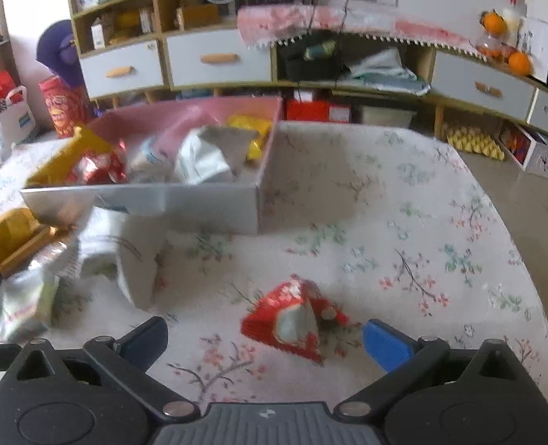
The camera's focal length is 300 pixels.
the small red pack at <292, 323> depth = 5.3 in
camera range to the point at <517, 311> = 6.5 in
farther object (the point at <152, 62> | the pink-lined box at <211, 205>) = the point at <152, 62>
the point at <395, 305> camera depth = 7.1 in
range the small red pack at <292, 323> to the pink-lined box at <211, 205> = 4.3 in
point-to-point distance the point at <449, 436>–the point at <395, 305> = 5.9 in
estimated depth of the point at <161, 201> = 8.4 in
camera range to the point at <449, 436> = 1.5 in
